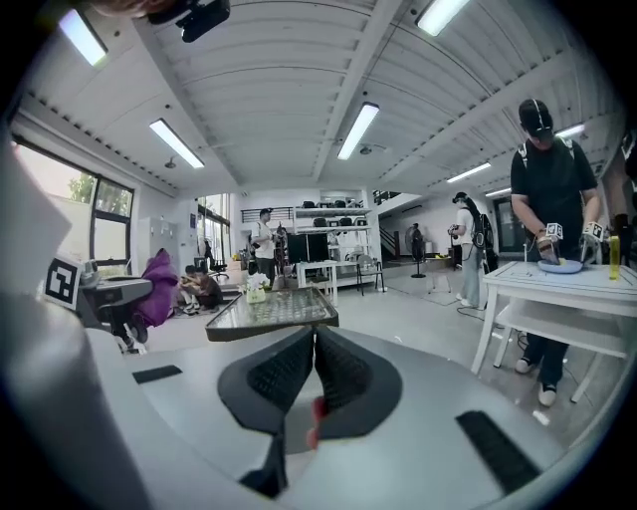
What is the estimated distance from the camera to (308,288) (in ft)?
4.10

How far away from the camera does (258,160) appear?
108.36 inches

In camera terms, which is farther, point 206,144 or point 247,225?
point 247,225

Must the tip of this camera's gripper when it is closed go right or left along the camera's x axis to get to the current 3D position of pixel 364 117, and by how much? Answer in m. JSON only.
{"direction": "right", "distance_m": 0.573}

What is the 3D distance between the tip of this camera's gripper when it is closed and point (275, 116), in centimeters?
262.8

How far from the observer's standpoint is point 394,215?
17.632 ft

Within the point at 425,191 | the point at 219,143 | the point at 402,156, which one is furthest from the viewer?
the point at 425,191

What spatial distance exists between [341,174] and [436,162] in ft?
7.96

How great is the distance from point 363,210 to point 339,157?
56.38 inches

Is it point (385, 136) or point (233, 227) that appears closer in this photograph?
point (385, 136)

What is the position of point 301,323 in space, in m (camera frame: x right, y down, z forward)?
(-0.079, 0.321, 0.644)

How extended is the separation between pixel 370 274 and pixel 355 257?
0.80 m

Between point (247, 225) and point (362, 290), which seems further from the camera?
point (247, 225)

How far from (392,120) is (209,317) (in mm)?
4409

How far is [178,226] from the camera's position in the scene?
2906 millimetres

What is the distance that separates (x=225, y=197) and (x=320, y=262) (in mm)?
4523

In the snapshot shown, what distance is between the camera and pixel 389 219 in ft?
17.98

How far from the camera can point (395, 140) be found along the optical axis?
7.531ft

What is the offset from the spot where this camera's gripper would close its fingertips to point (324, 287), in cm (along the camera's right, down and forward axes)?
(13.1, 60.8, 269.6)

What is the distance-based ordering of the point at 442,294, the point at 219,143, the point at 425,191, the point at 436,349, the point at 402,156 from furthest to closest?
1. the point at 425,191
2. the point at 402,156
3. the point at 442,294
4. the point at 219,143
5. the point at 436,349

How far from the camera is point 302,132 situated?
6.959 feet

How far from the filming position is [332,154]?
2828 mm

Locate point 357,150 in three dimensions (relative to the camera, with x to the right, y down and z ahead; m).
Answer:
(0.805, -2.076, 2.690)

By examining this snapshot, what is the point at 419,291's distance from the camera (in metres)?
2.71

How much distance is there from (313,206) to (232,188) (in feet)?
7.04

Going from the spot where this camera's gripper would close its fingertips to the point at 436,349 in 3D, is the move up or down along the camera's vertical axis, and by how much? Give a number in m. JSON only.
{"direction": "down", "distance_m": 0.868}

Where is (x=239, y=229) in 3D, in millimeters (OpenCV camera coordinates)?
(-2555, -739, 4521)
